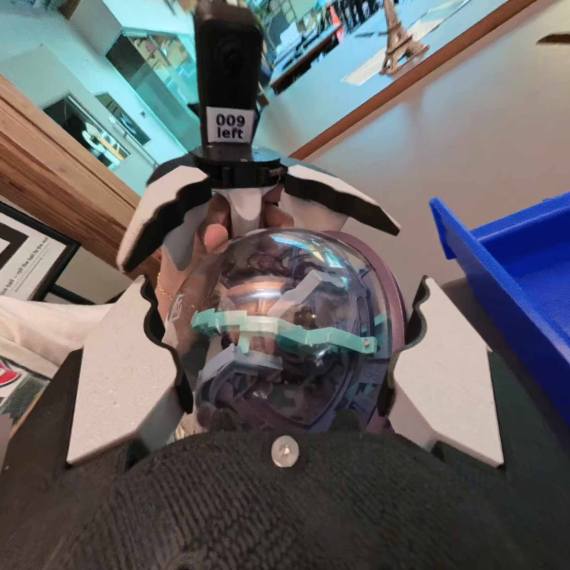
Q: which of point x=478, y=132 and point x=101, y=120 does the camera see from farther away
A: point x=101, y=120
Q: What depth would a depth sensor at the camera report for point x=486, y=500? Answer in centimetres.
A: 4.6 centimetres
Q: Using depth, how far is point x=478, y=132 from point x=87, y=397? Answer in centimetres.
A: 44.9 centimetres
